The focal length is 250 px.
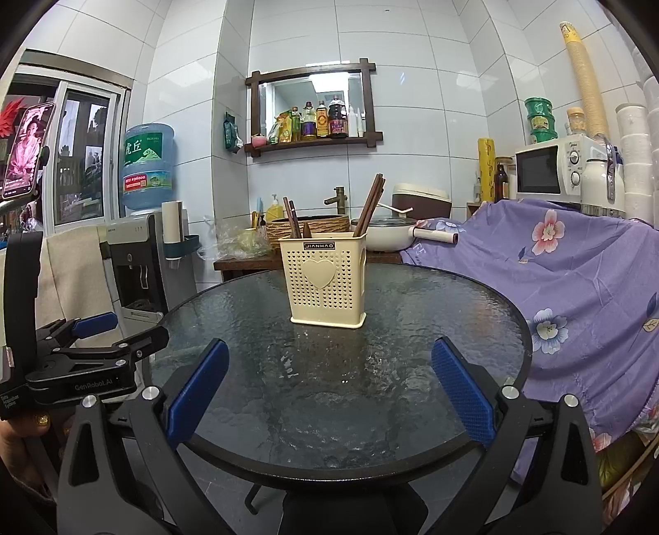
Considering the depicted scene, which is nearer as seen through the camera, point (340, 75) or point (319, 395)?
point (319, 395)

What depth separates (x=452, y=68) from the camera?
3.571ft

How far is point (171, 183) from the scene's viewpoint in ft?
3.357

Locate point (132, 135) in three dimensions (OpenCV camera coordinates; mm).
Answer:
(-846, -562, 734)

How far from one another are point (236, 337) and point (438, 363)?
386 millimetres

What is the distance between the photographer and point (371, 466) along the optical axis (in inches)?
6.48

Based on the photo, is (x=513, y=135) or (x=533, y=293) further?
(x=513, y=135)

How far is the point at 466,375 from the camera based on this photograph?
0.254 feet

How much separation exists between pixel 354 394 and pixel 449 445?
128 mm

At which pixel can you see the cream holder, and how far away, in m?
(325, 284), 0.418 m

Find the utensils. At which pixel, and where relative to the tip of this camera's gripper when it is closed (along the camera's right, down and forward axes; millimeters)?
(371, 204), offset (71, -142, 296)

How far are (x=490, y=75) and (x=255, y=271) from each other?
170.7 cm

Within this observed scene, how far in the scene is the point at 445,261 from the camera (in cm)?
85.6

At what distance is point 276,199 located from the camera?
1.377 metres

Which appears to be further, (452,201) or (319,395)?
(452,201)

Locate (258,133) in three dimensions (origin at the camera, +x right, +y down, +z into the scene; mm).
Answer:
(-413, -777, 1304)

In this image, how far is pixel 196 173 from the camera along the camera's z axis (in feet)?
3.315

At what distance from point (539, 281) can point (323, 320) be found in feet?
2.100

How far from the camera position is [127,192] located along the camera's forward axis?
803mm
